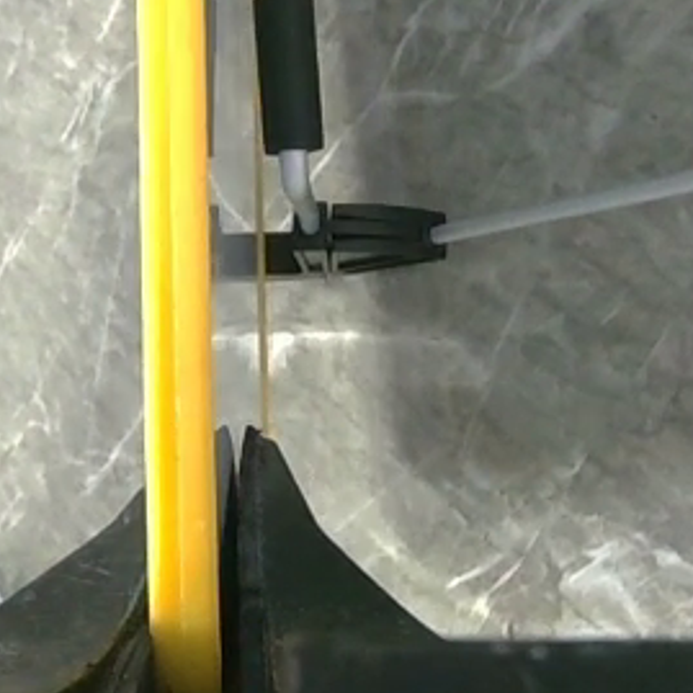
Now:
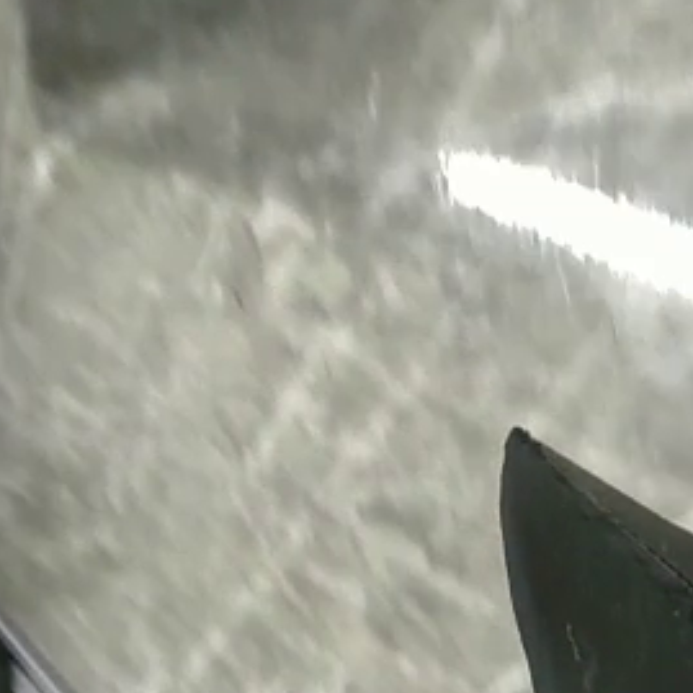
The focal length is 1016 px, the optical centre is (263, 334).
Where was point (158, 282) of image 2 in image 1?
[399, 546]
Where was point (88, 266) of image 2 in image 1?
[306, 476]
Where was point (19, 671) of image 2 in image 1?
out of view
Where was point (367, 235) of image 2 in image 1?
out of view
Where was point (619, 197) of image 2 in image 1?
out of view
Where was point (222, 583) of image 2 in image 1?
out of view
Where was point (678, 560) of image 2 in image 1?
on the gripper
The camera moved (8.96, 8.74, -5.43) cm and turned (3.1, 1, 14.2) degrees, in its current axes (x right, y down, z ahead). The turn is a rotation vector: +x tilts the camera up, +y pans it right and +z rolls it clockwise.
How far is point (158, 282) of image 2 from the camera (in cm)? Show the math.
Match in image 1: (399, 546)
Lens distortion: small
Corrected for the turn = (399, 546) rotated by (-3.1, -1, -14.2) degrees = (438, 565)
Shift in y = 565 - 282 = 283 px
Pixels from centre = 565 - 334 = 231 px
Depth = (focal length * move down - pixels from centre * move ahead) / shift = (1016 * 8.74 - 231 * (-5.43)) / 283 = (8879.84 - (-1254.33)) / 283 = 10134.17 / 283 = 35.8 cm
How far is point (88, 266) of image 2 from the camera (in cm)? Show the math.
Match in image 1: (306, 476)
Lens distortion: small
Corrected for the turn = (306, 476) rotated by (-3.1, -1, -14.2) degrees = (329, 519)
Shift in y = 519 - 266 = 253 px
Pixels from centre = 519 - 334 = 185 px
Depth = (focal length * move down - pixels from centre * move ahead) / shift = (1016 * 8.74 - 185 * (-5.43)) / 253 = (8879.84 - (-1004.55)) / 253 = 9884.39 / 253 = 39.1 cm
